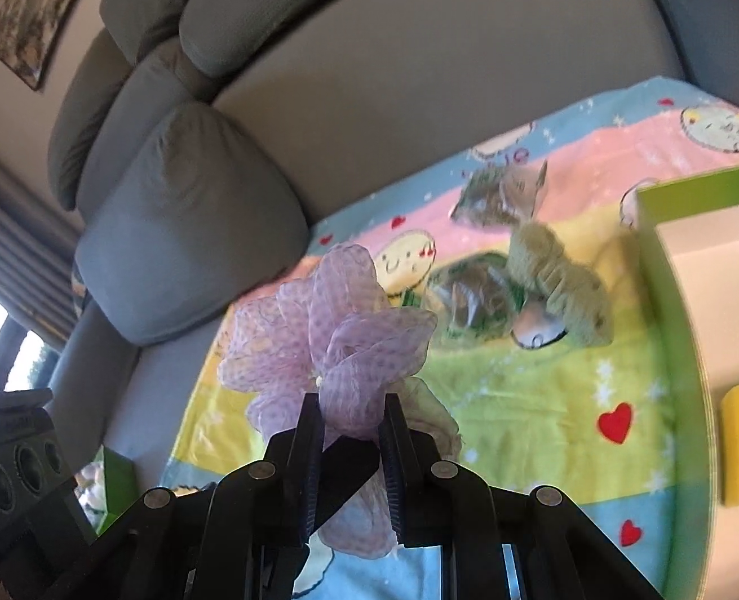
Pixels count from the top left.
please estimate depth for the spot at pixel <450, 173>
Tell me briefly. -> Close to 0.474 meters.
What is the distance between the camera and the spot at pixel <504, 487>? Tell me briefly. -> Depth: 0.188 meters.
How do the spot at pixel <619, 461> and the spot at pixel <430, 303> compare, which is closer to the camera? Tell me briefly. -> Pretty sure it's the spot at pixel <619, 461>.
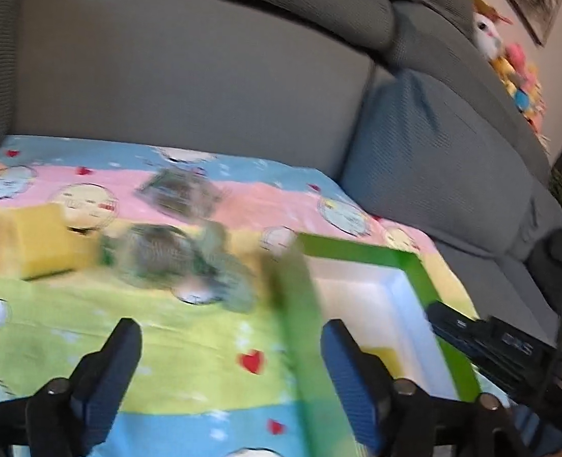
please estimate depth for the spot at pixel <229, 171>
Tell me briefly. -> Close to 0.547 meters.
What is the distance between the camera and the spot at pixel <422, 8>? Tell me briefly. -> Depth: 0.583 meters.
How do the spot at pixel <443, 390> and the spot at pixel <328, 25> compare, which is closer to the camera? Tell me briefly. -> Pretty sure it's the spot at pixel <443, 390>.
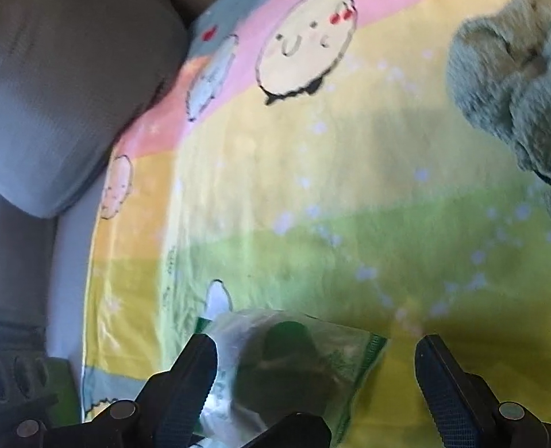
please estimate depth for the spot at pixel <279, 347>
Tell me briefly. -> Close to 0.127 meters.
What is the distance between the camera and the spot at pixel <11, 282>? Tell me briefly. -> Depth: 0.786 meters.
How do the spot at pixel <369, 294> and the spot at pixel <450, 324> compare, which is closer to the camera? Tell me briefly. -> Pretty sure it's the spot at pixel <450, 324>.
